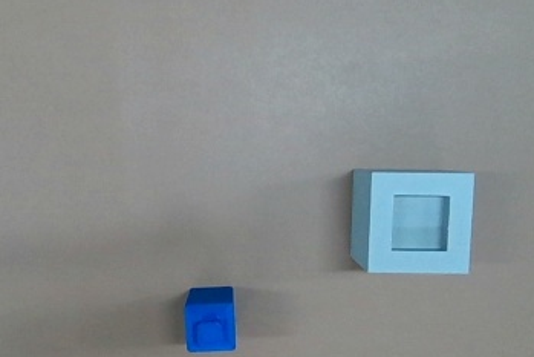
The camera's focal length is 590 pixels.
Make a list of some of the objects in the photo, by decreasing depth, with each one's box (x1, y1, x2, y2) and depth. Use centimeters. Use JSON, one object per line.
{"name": "blue cube", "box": [185, 287, 237, 352], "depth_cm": 54.2}
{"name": "light blue square block", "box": [350, 170, 474, 274], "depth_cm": 53.5}

